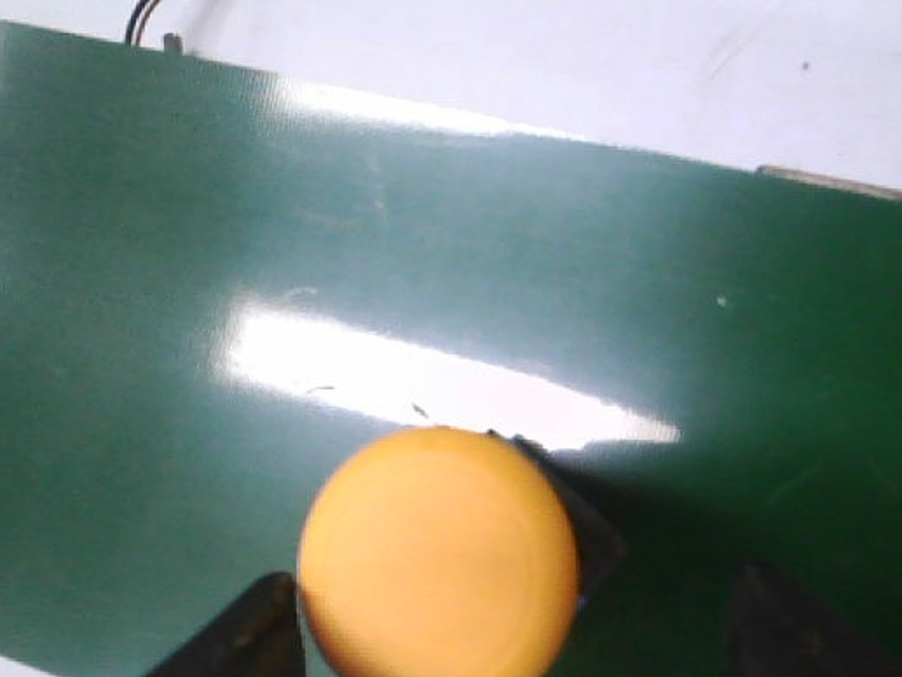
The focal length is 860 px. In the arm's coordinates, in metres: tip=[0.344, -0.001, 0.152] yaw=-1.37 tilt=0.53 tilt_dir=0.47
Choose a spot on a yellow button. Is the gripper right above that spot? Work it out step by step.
Yellow button: at (438, 559)
Where the gripper would land: (531, 634)
Gap right in the image ≈ -0.009 m
Gap up in the image ≈ 0.010 m
Image right, in the arm's axes = (cos(yaw), sin(yaw)) = (cos(-1.37), sin(-1.37)) = (0.199, -0.980)
Image up, in the arm's axes = (-sin(yaw), cos(yaw)) = (0.980, 0.199)
Move = gap right * image right + gap up * image up = -0.009 * (0.199, -0.980) + 0.010 * (0.980, 0.199) = (0.008, 0.011) m
Goal = tip + move = (0.344, -0.001) + (0.008, 0.011) = (0.352, 0.010) m
Length of the move = sqrt(0.008^2 + 0.011^2) = 0.014 m
Lined up (within 0.02 m)? 0.014 < 0.02, so yes
